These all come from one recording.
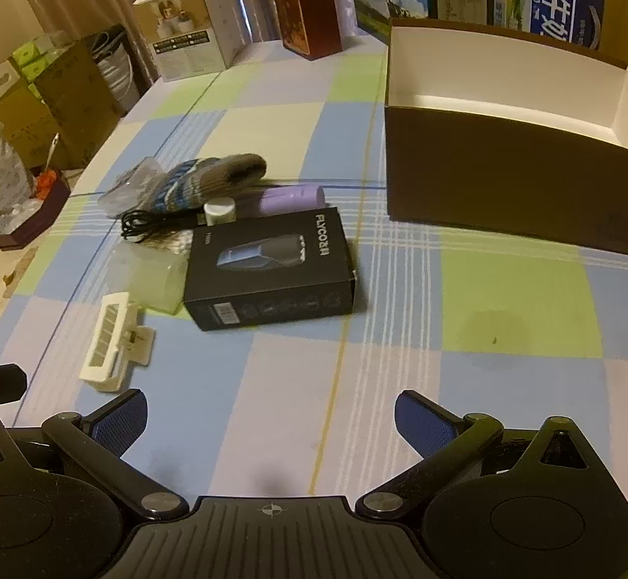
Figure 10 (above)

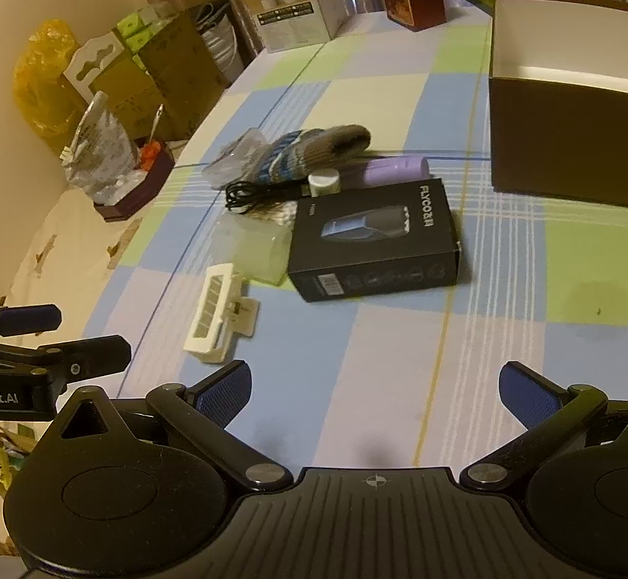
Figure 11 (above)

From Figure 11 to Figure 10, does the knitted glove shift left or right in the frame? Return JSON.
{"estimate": "left"}
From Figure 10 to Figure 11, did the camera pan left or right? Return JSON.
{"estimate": "left"}
